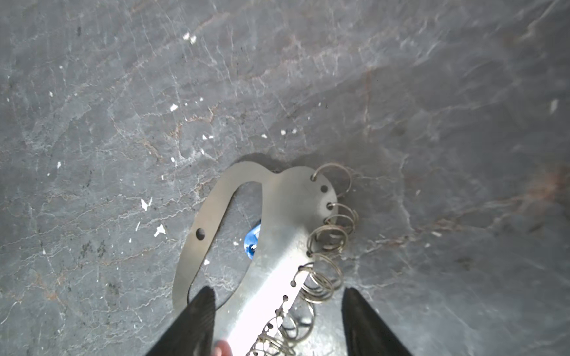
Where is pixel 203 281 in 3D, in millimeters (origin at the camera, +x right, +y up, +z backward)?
(-58, -69, -158)

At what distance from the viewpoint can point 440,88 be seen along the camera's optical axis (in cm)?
12.2

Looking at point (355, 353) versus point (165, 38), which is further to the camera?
point (165, 38)

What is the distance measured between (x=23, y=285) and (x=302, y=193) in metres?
0.29

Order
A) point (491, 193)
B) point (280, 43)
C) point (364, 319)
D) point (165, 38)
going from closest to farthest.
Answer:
point (364, 319) < point (491, 193) < point (280, 43) < point (165, 38)

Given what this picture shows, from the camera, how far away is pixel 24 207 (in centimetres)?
21.5

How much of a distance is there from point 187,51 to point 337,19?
0.11m

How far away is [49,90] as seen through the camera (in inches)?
8.32

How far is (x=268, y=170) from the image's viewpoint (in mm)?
141

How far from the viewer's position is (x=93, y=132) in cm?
19.3

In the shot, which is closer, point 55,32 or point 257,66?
point 257,66

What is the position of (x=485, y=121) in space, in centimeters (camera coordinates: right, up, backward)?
(10.4, 2.7, -11.7)

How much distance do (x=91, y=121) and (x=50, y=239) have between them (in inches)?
4.43

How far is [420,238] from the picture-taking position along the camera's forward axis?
0.403 ft

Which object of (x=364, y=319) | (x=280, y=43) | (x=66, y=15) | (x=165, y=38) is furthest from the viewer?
(x=66, y=15)

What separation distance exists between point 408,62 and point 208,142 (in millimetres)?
137

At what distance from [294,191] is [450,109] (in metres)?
0.10

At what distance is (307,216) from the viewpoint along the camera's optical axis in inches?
5.25

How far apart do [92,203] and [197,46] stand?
156 millimetres

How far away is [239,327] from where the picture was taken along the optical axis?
0.15m

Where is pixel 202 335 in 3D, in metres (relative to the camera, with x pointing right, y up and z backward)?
(-0.029, -0.052, -0.079)

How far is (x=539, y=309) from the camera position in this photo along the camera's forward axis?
0.11 m

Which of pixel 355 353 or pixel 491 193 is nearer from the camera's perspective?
pixel 355 353
